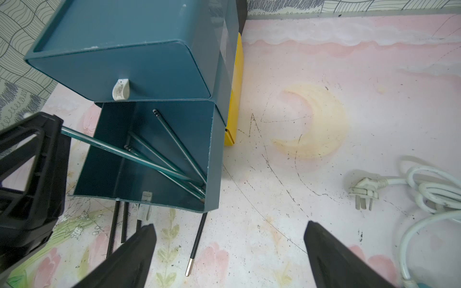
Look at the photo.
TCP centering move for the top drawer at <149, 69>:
Left by 3.0 inches; up by 3.0 inches.
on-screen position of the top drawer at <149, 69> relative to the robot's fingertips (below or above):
Above.
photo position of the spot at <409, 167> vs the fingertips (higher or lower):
Higher.
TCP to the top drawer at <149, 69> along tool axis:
4.1 inches.
